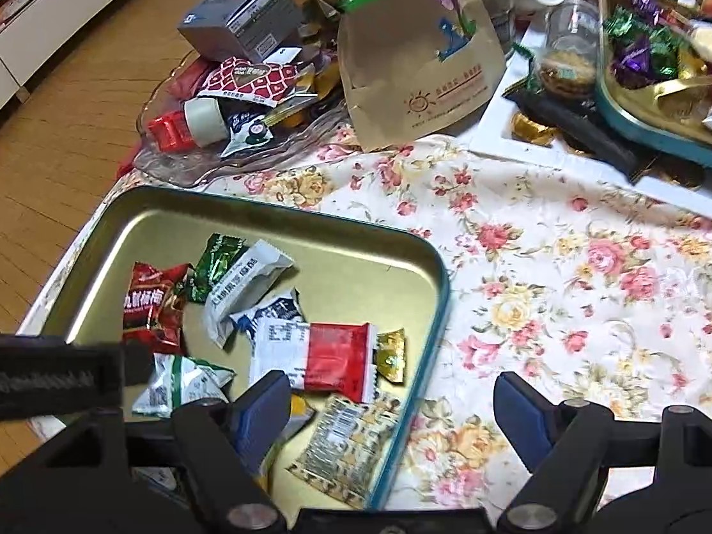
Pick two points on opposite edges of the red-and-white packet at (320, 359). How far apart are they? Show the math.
True size ≈ 7.5 cm
Edges: (252, 356), (374, 363)
Size in the image = √((374 − 252)² + (363 − 356)²) = 122 px
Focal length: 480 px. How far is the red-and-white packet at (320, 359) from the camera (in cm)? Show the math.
Depth = focal length × true size ÷ size in the image = 480 × 7.5 ÷ 122 = 29.5 cm
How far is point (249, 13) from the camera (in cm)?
38.3
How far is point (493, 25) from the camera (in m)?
0.393
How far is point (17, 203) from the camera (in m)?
0.970
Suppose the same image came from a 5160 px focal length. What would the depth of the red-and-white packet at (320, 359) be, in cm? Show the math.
Depth = focal length × true size ÷ size in the image = 5160 × 7.5 ÷ 122 = 317.2 cm
